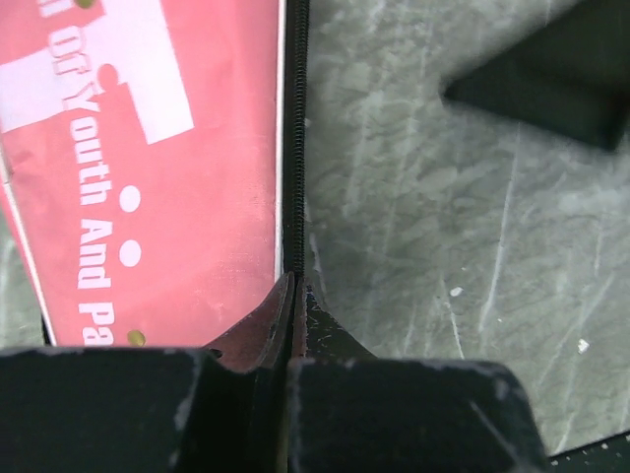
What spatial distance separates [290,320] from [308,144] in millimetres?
148

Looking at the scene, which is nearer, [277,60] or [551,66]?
[551,66]

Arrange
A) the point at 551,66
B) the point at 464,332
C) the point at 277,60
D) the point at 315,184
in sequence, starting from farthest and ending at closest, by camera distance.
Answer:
the point at 464,332
the point at 315,184
the point at 277,60
the point at 551,66

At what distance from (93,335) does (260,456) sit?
16.0 centimetres

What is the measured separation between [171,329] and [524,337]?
0.224 metres

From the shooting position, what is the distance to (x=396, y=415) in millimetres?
31

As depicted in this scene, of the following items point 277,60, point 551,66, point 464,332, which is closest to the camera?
point 551,66

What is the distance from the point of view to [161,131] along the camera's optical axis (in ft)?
0.596

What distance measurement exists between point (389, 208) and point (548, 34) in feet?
0.383

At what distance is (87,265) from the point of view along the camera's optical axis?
0.630 feet

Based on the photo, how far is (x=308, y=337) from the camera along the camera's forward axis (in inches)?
3.43

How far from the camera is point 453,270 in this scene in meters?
0.246

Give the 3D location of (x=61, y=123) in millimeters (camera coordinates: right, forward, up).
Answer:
(-126, 191, 58)

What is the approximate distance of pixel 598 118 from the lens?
14.3cm

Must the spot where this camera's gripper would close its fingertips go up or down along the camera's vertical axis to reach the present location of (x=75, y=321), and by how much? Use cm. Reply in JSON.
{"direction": "down", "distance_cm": 2.4}

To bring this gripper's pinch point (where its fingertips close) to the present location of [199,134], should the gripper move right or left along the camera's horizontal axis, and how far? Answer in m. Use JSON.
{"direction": "left", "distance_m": 0.047}

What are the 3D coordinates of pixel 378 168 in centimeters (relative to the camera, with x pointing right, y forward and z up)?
(3.9, 23.4, 4.2)

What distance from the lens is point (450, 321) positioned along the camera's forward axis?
0.249 m

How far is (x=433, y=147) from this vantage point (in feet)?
0.782

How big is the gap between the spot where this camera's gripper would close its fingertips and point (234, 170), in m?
0.062

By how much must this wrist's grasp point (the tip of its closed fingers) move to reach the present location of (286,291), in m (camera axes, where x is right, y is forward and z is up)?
(-0.003, -0.025, 0.001)

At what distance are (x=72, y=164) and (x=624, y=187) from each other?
344 millimetres

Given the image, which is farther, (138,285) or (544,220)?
(544,220)

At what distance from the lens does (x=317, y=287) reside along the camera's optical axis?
0.763 ft

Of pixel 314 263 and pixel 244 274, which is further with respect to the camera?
pixel 314 263

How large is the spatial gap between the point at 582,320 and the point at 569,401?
0.190 feet

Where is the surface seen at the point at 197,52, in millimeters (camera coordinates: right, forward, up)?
(-53, 175, 85)
